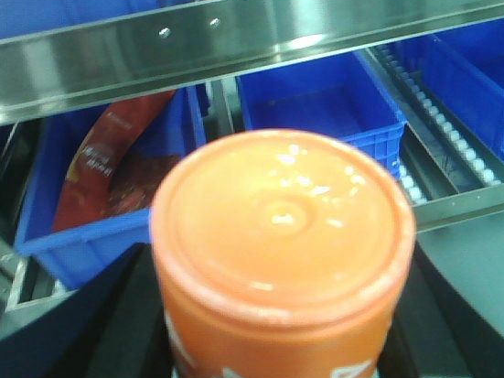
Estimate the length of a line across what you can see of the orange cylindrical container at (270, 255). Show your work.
Actual size ~ 4.7 cm
Endpoints: (153, 255), (412, 255)
Size in pixels = 412 - 153 = 259 px
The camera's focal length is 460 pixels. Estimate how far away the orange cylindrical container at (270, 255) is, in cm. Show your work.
Distance from the camera = focal length * actual size / size in pixels = 460 * 4.7 / 259 = 8.3 cm
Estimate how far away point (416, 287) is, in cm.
9.3
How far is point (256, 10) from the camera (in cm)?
51.1
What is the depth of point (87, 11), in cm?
51.3
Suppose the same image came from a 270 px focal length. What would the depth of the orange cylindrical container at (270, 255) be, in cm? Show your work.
Distance from the camera = focal length * actual size / size in pixels = 270 * 4.7 / 259 = 4.9 cm
